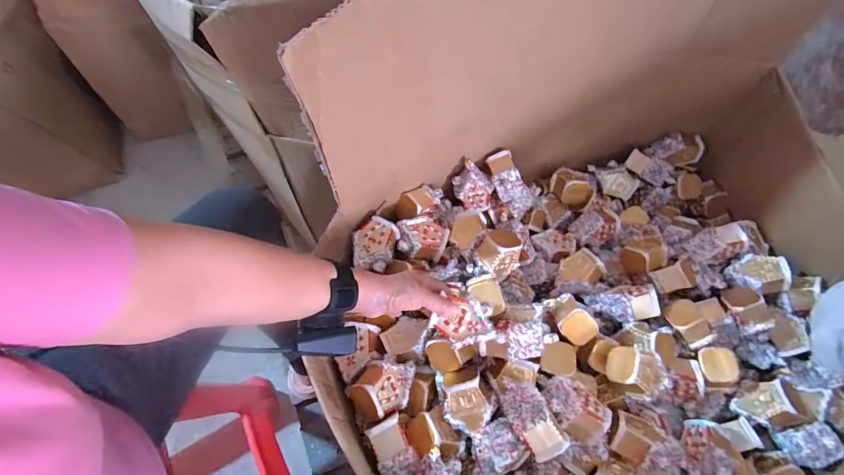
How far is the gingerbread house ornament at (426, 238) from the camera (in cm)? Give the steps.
Endpoints: (398, 239), (448, 239)
Physical size ≈ 7.8 cm
Size in the image = 448 - 398 = 50 px
Focal length ≈ 390 px
Distance from the camera = focal length · physical size / size in the image = 390 · 7.8 / 50 = 60.8 cm
